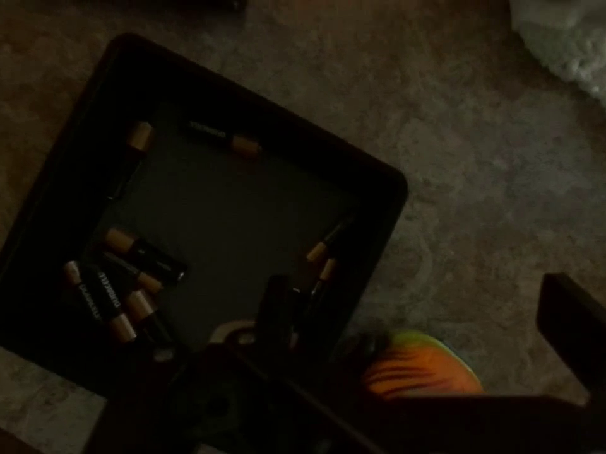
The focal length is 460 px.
From the lens, the spot at pixel [399, 198] is about 254 mm away.
Checking the spot at pixel [604, 251] against the spot at pixel [454, 361], the farther from the camera turns out to be the spot at pixel [604, 251].
From the viewpoint of this photo, the spot at pixel [324, 84] is 294 mm away.
From the lens, the spot at pixel [153, 215] is about 288 mm away.
The depth at the spot at pixel [312, 238] is 289 mm.
The distance separating the spot at pixel [153, 215] and the spot at pixel [312, 238] is roughly 98 mm.
The camera sees the spot at pixel [168, 115] at a depth of 287 mm.
